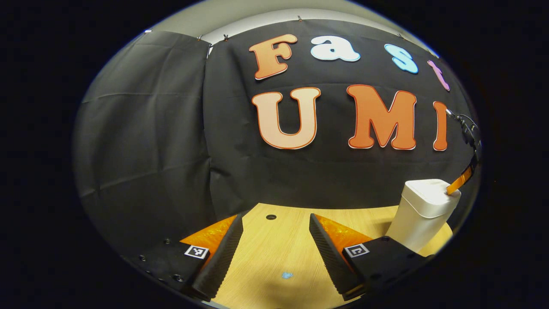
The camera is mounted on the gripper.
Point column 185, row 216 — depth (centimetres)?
About 57.3 centimetres from the camera.
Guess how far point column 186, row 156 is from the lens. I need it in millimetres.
It's roughly 624 millimetres from the lens.
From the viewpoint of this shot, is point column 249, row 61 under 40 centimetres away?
No.
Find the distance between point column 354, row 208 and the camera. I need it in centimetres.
Close to 62.0 centimetres.
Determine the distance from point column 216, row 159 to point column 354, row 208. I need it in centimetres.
~85.0 centimetres
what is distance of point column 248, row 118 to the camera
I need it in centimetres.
Close to 69.4 centimetres.
